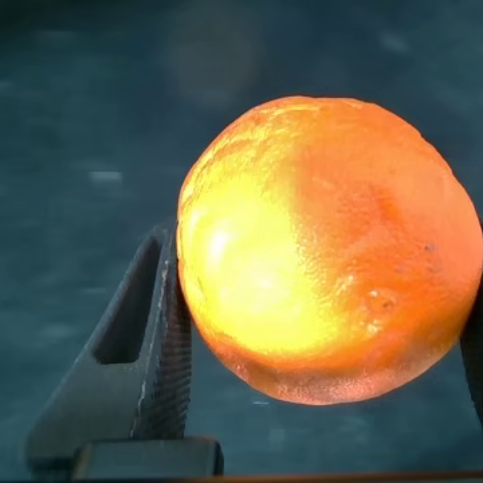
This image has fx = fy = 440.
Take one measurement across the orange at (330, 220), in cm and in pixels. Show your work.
Real size ≈ 6.3 cm
Edges: (330, 98), (330, 403)
Apparent size = 403 - 98 = 305 px
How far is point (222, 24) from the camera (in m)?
0.152
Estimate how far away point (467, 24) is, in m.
0.171
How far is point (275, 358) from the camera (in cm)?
8.3
